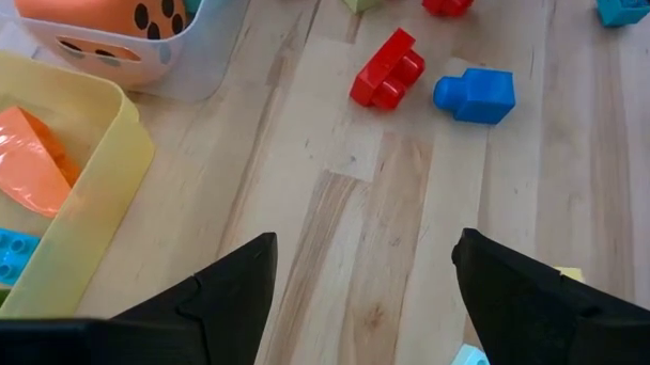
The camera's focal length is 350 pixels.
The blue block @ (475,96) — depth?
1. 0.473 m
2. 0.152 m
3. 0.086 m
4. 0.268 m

4

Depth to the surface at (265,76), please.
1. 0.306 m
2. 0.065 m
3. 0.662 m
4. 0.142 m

1

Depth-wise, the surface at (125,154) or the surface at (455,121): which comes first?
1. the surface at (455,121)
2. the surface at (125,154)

2

